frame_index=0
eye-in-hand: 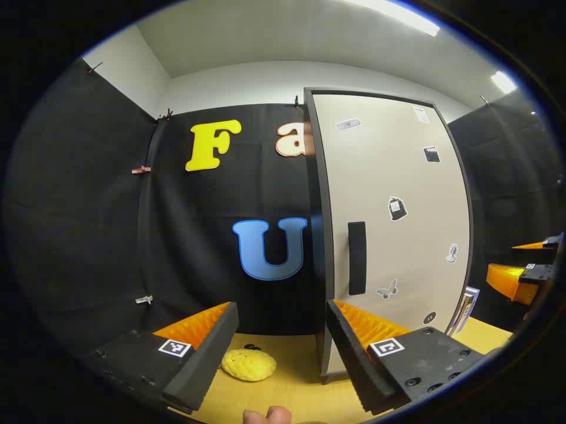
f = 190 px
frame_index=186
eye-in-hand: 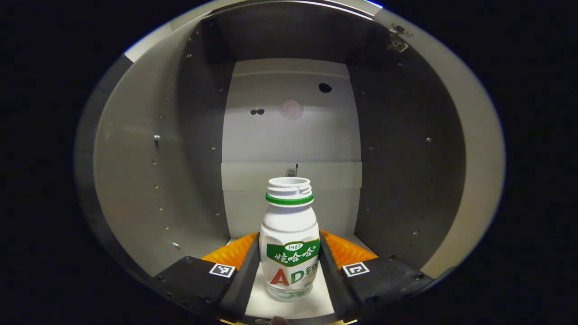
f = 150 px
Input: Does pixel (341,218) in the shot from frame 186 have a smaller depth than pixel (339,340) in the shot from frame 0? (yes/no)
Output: no
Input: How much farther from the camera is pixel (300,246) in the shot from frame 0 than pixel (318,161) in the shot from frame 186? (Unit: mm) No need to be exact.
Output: 440
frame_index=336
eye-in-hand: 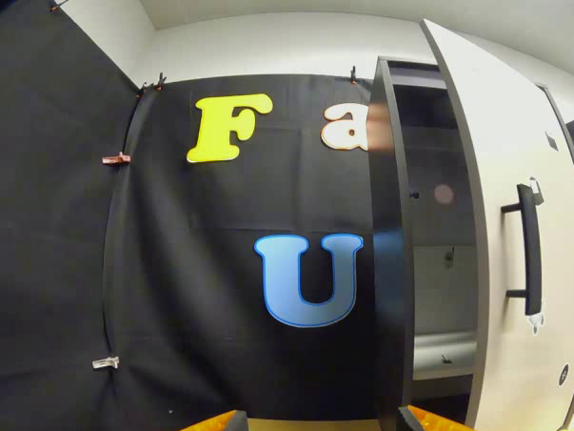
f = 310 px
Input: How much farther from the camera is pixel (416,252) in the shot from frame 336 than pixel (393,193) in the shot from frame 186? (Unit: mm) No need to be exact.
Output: 464
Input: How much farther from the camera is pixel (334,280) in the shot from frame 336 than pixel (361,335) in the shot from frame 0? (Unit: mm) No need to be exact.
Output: 781
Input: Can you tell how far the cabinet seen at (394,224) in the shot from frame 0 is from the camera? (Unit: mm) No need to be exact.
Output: 292
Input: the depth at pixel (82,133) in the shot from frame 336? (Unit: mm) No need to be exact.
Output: 757
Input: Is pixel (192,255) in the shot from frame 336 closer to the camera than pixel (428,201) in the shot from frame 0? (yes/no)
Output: no
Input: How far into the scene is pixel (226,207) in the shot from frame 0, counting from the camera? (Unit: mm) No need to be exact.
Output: 806
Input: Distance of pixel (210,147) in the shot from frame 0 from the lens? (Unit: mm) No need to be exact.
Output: 841
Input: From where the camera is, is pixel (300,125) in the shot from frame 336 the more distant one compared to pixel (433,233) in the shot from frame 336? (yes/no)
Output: yes
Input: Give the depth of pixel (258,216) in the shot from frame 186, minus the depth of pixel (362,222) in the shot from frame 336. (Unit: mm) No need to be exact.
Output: -570
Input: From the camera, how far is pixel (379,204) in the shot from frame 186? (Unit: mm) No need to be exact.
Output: 256
